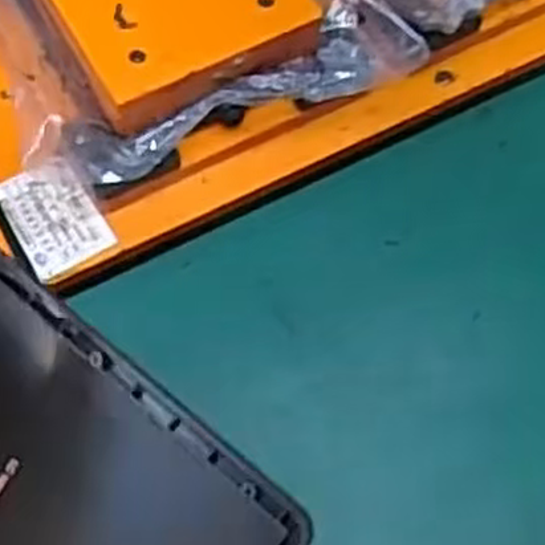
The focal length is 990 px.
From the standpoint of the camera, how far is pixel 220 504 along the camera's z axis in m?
0.29

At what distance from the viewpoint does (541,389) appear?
0.45 m

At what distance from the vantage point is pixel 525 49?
49.9 cm

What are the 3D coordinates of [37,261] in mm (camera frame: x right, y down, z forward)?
(-103, -5, 428)

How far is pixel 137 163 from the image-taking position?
0.43m

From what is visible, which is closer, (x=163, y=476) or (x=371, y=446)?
(x=163, y=476)

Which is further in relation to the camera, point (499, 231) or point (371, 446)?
point (499, 231)

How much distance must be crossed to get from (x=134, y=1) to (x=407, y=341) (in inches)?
7.58

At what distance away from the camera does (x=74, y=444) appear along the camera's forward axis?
300mm

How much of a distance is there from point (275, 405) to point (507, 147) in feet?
0.56

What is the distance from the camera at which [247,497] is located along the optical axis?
0.927ft

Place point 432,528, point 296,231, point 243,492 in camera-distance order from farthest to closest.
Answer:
point 296,231 > point 432,528 > point 243,492

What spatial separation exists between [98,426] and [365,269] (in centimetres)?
19.2

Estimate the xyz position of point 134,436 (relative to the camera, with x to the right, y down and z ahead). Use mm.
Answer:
(-41, 49, 294)

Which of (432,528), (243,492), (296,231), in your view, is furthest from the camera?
(296,231)

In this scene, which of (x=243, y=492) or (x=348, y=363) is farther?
(x=348, y=363)

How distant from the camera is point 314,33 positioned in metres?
0.46

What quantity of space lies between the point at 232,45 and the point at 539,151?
0.16 m

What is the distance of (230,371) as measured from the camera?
443 mm

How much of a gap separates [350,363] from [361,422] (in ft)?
0.09

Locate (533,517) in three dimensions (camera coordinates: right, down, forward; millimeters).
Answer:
(104, 99, 416)

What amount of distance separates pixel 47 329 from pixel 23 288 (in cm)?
1.6

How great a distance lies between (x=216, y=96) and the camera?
437mm
